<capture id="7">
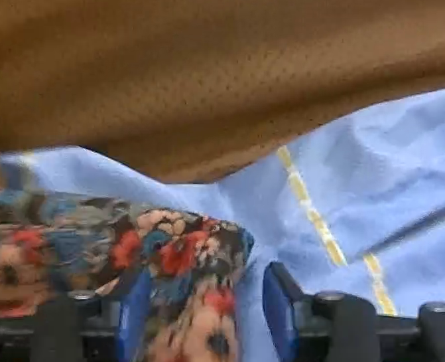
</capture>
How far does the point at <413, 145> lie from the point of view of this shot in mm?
292
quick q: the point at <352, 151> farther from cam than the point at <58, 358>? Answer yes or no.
yes
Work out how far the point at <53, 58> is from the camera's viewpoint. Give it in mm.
310
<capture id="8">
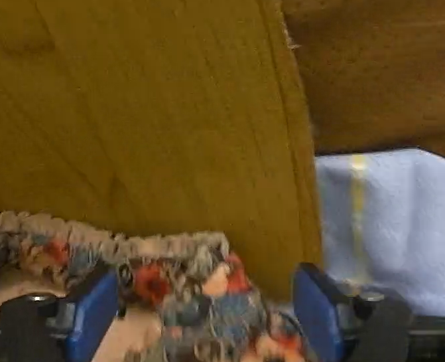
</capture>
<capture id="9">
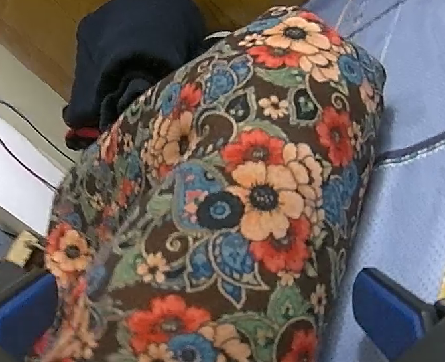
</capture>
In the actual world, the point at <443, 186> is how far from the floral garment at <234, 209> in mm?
82
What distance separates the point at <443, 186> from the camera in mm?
177
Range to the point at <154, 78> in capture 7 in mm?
327
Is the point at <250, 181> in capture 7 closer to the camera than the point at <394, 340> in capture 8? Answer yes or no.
no
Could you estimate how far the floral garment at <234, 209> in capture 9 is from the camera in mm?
169
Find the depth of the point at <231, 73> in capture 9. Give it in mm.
204
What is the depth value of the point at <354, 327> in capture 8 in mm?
88
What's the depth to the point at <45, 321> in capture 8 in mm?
90
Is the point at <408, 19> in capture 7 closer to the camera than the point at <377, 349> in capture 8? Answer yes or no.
no
